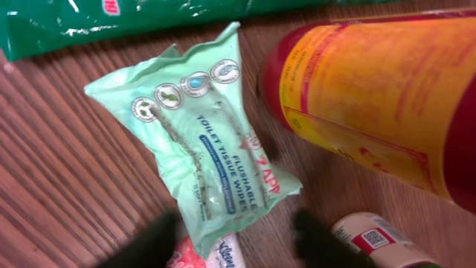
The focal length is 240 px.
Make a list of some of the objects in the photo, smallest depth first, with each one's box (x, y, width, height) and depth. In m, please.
red and yellow bottle: [260, 12, 216, 200]; 0.067 m
green plastic packet: [0, 0, 395, 61]; 0.113 m
light green wipes packet: [85, 22, 217, 236]; 0.120 m
beige cylindrical container: [332, 212, 109, 56]; 0.182 m

